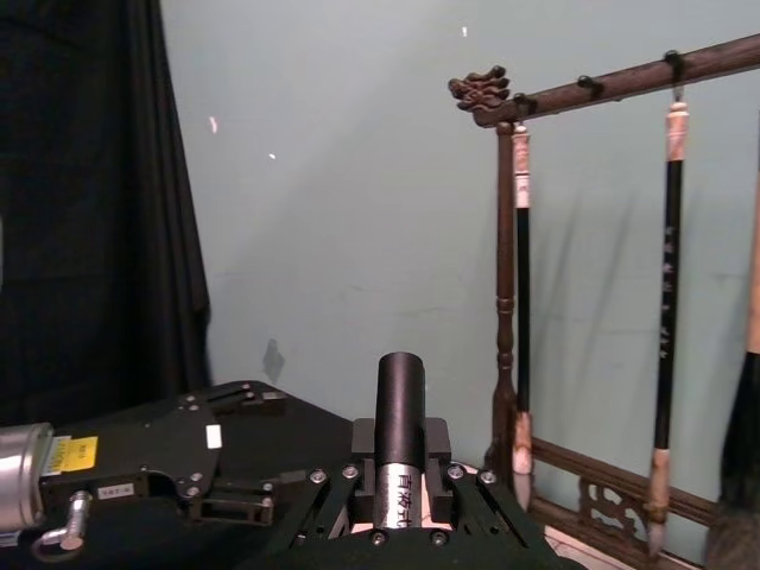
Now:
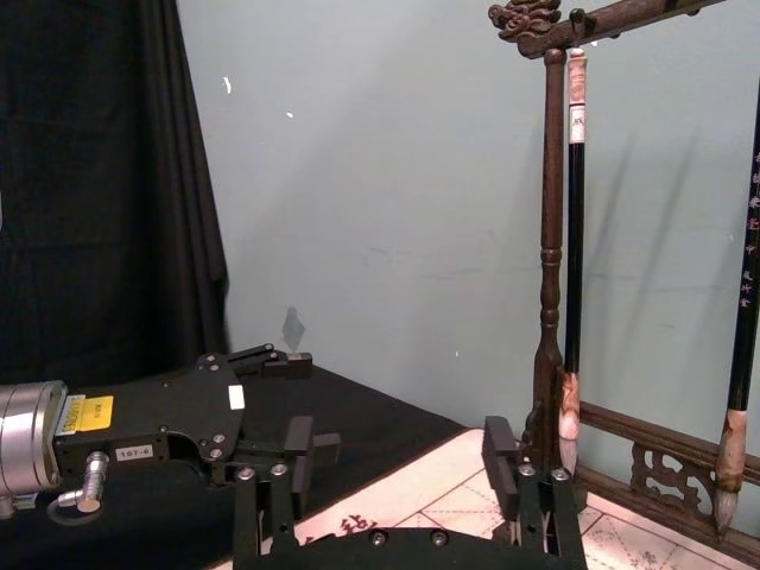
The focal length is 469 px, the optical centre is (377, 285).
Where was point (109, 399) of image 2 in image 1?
[94, 440]
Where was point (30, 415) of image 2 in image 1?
[18, 457]
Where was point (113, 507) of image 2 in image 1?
[95, 540]
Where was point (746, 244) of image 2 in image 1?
[662, 302]
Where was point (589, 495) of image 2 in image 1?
[546, 527]
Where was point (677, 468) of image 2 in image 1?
[617, 500]
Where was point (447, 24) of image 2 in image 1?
[417, 82]
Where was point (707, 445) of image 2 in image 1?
[640, 480]
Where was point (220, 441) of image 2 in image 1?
[197, 479]
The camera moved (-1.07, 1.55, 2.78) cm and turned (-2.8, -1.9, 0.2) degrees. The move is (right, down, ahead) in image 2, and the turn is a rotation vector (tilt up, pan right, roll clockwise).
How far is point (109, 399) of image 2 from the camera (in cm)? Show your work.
Match in image 1: (94, 440)
Lens distortion: small
Corrected for the turn = (94, 440) rotated by (2.8, 1.9, -0.2) degrees = (119, 413)
Disparity in y = 413 − 399 = 14 px
Pixels from centre = 413 − 285 = 128 px
Depth = (focal length × move down − pixels from centre × move ahead) ÷ disparity = (469 × 1.55 − 128 × 2.78) ÷ 14 = (726.95 − 355.84) ÷ 14 = 371.11 ÷ 14 = 26.5 cm
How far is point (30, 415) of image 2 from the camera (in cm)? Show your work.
Match in image 1: (18, 457)
Lens distortion: small
Corrected for the turn = (18, 457) rotated by (2.8, 1.9, -0.2) degrees = (48, 429)
Disparity in x = 48 − 30 = 18 px
Pixels from centre = 48 − 377 = -329 px
Depth = (focal length × move right − pixels from centre × move ahead) ÷ disparity = (469 × (-1.07) − (-329) × 2.78) ÷ 18 = (-501.83 − (-914.62)) ÷ 18 = 412.79 ÷ 18 = 22.9 cm
